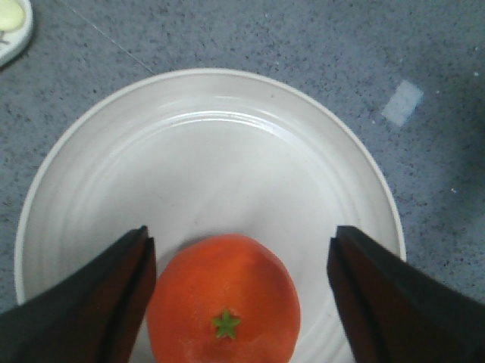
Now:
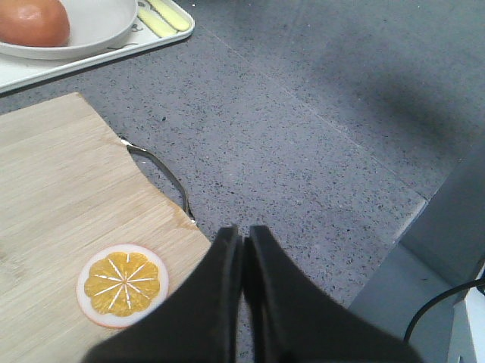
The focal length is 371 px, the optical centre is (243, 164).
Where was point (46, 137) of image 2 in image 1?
out of view
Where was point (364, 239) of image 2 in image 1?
out of view
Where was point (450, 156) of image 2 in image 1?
out of view
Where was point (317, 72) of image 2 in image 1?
[299, 72]
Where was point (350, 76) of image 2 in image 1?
[357, 68]
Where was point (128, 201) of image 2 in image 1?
out of view
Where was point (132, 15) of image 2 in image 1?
out of view
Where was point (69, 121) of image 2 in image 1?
out of view
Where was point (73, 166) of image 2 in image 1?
out of view
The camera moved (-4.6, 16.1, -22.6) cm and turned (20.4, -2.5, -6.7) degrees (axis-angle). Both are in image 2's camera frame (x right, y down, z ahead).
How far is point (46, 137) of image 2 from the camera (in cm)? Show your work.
Match in image 1: out of view, so can't triangulate
Estimated depth ~ 31.6 cm
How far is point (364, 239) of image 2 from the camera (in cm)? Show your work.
Match in image 1: out of view, so can't triangulate
Estimated depth ~ 34.0 cm
